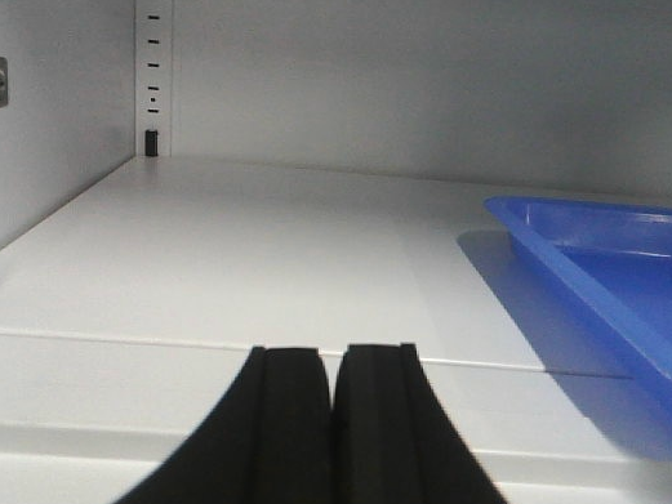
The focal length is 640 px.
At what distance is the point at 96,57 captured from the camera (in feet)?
1.442

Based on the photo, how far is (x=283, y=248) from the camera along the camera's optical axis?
36.1cm

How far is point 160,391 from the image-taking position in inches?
8.36

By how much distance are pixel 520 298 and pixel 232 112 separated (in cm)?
33.5

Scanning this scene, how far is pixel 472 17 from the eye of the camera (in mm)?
545

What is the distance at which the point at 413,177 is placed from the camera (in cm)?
58.8

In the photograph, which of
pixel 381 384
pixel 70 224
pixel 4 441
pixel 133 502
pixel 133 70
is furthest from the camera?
pixel 133 70

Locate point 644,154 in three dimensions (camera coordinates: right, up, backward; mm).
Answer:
(283, 90, -588)

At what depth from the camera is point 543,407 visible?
0.745ft

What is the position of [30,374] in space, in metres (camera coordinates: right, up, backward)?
(-0.101, -0.041, -0.215)

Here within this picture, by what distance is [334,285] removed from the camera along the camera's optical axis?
317mm

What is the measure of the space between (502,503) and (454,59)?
0.525 m

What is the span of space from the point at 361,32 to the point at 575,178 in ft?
0.782

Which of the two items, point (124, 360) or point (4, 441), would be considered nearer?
point (4, 441)

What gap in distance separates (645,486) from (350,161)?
0.418m

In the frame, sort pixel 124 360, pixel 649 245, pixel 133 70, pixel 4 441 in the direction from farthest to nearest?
pixel 133 70
pixel 649 245
pixel 124 360
pixel 4 441

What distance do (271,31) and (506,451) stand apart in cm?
43.8

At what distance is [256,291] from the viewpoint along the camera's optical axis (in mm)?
298

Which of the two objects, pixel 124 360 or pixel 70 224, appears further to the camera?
pixel 70 224

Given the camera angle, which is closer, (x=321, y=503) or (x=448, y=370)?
(x=321, y=503)

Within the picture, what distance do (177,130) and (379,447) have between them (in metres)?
0.515

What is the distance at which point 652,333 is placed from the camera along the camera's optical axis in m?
0.216

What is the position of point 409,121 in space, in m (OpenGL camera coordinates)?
(0.066, 0.117, -0.570)
